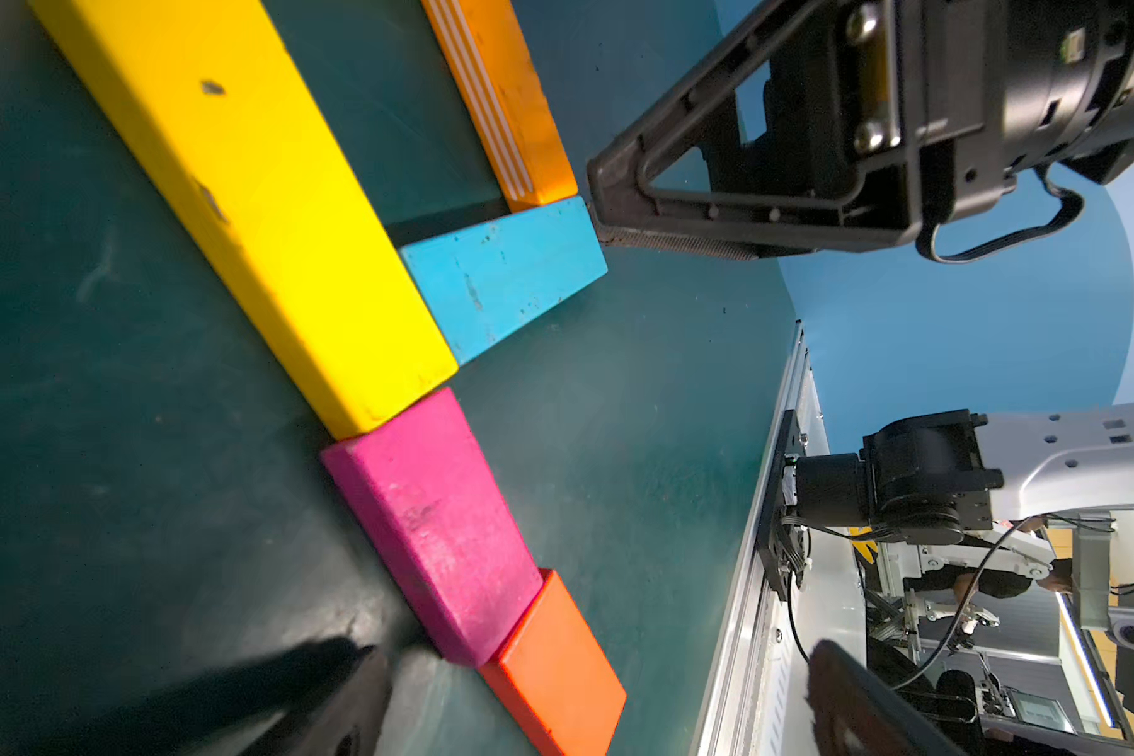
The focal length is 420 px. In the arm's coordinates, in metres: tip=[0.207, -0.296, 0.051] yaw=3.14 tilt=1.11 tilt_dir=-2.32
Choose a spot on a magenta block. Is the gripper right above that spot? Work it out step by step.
Magenta block: at (413, 474)
Where the gripper would land: (514, 625)
Gap right in the picture ~ -0.032 m
Gap up in the picture ~ 0.035 m
Picture right, in the arm's axes = (cos(yaw), sin(yaw)) = (cos(3.14), sin(3.14)) = (-1.000, 0.002)
Picture up, in the arm's axes = (-sin(yaw), cos(yaw)) = (-0.002, -1.000)
Move = gap right * picture right + gap up * picture up = -0.032 * (-1.000, 0.002) + 0.035 * (-0.002, -1.000) = (0.032, -0.035) m
New position = tip + move = (0.207, -0.296) + (0.032, -0.035) = (0.239, -0.331) m
Distance to move = sqrt(0.032**2 + (-0.035)**2) = 0.047 m
Lined up (within 0.02 m)? 0.047 >= 0.02, so no
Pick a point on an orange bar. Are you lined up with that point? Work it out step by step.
Orange bar: at (552, 678)
Where the gripper would land: (514, 625)
Gap right in the picture ~ 0.016 m
Gap up in the picture ~ -0.016 m
Picture right, in the arm's axes = (cos(yaw), sin(yaw)) = (cos(3.14), sin(3.14)) = (-1.000, 0.002)
Picture up, in the arm's axes = (-sin(yaw), cos(yaw)) = (-0.002, -1.000)
Move = gap right * picture right + gap up * picture up = 0.016 * (-1.000, 0.002) + (-0.016) * (-0.002, -1.000) = (-0.016, 0.016) m
New position = tip + move = (0.207, -0.296) + (-0.016, 0.016) = (0.191, -0.280) m
Distance to move = sqrt((-0.016)**2 + 0.016**2) = 0.023 m
Lined up (within 0.02 m)? 0.023 >= 0.02, so no
